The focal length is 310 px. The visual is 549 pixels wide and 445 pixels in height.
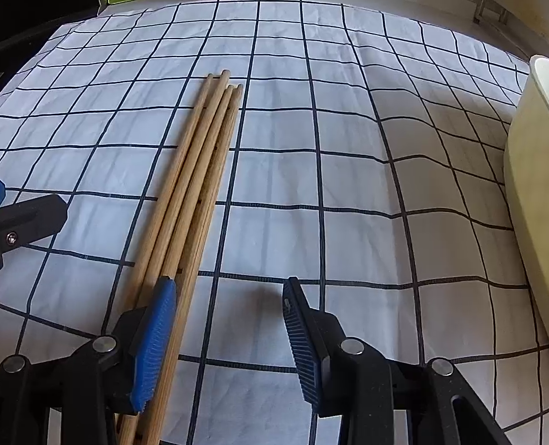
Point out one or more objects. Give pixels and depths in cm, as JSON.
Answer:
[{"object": "checked cloth", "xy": [328, 155], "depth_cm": 17.7}]

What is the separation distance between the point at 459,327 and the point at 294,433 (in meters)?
0.088

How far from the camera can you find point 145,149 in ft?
0.576

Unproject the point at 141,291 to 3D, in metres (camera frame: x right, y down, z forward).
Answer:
(-0.058, 0.031, 0.125)

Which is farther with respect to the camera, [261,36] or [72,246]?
[261,36]

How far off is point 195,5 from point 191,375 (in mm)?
363

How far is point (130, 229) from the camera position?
0.146m

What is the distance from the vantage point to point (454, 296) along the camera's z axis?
130 mm

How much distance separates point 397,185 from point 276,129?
0.082 meters

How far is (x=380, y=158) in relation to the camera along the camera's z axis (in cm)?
17.8

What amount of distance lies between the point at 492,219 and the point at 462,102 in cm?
13.0

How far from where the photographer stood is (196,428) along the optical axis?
3.93 inches

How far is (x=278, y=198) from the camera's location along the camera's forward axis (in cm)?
16.0

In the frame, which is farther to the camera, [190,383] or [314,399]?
[190,383]

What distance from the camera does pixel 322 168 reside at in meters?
0.171

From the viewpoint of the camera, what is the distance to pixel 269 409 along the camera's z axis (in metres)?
0.107

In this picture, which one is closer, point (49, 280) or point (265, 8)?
point (49, 280)

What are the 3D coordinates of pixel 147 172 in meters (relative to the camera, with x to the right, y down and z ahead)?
(-0.073, -0.029, 0.166)
